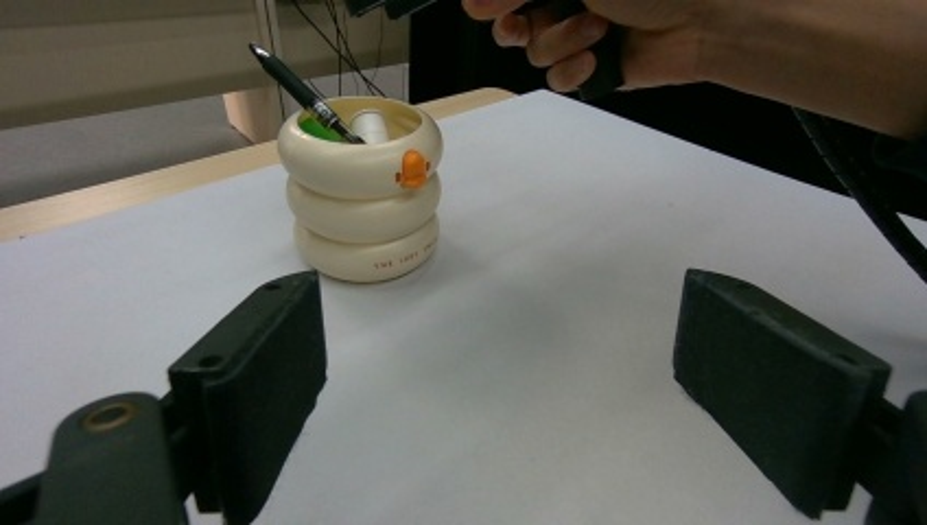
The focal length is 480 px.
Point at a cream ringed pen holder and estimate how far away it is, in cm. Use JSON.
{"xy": [361, 187], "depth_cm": 27.1}
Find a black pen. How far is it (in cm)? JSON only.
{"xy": [311, 99], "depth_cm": 30.0}
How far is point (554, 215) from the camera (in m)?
0.414
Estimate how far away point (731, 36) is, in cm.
22.8
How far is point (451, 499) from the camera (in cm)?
21.2
